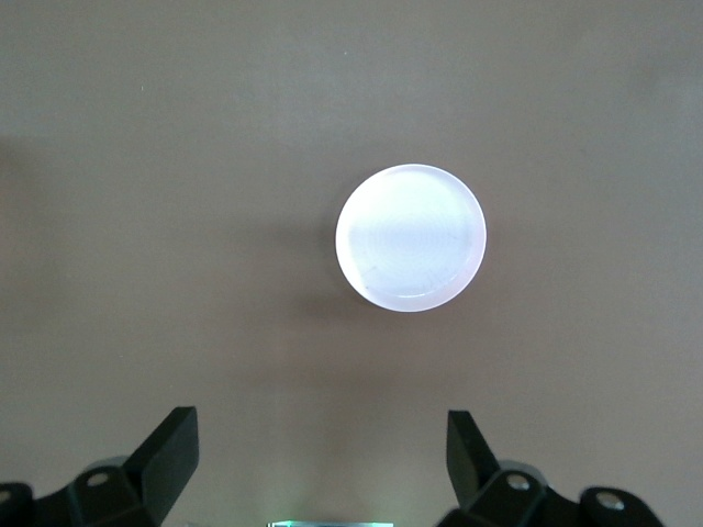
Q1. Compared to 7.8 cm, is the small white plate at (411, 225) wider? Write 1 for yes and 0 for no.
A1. 1

